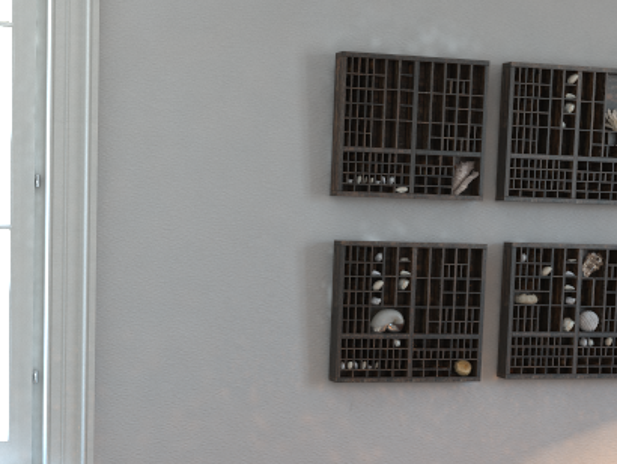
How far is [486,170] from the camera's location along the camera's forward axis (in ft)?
13.5

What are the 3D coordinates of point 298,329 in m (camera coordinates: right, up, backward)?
(-0.03, -0.29, -3.91)

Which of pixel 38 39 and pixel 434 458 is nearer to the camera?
pixel 38 39

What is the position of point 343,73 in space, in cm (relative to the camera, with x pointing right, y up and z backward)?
(10, 45, -390)

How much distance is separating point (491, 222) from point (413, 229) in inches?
10.2

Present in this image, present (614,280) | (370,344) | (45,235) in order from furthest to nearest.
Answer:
(614,280)
(370,344)
(45,235)

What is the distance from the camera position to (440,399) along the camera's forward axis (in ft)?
13.3

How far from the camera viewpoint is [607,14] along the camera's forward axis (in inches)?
169

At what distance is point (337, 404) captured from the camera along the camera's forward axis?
12.9 feet

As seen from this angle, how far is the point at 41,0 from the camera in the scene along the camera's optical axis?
12.3 ft

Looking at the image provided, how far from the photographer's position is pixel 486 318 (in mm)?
4120

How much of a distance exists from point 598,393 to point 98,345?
1601 mm

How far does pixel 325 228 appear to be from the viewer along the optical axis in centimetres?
395

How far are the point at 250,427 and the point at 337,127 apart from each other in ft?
2.97

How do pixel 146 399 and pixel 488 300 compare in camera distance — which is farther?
pixel 488 300

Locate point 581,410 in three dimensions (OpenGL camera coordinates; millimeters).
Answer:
(854, -561, -4222)

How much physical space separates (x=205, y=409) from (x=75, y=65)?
1034 mm

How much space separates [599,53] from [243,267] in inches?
52.5

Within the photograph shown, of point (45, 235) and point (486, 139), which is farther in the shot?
point (486, 139)

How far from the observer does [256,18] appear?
3.89m

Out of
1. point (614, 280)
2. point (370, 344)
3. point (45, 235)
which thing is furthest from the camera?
point (614, 280)

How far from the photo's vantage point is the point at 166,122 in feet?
12.4

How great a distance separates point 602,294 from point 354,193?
2.86 feet
